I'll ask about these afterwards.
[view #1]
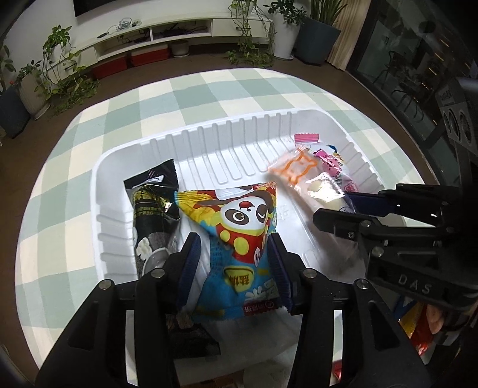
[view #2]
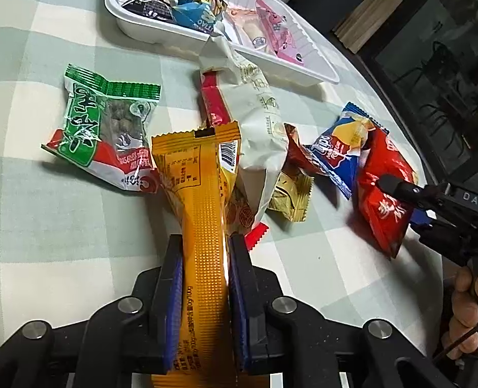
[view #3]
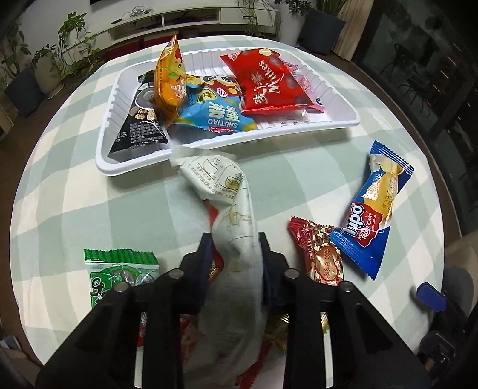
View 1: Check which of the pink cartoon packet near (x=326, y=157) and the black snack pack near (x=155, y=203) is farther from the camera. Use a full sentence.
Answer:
Between the pink cartoon packet near (x=326, y=157) and the black snack pack near (x=155, y=203), the one lying at greater depth is the pink cartoon packet.
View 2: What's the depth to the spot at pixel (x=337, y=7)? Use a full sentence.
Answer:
The spot at pixel (x=337, y=7) appears at a camera distance of 1907 millimeters.
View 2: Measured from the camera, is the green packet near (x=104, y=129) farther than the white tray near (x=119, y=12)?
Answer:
no
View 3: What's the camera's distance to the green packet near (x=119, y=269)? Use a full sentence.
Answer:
The green packet near (x=119, y=269) lies at roughly 99 millimeters from the camera.
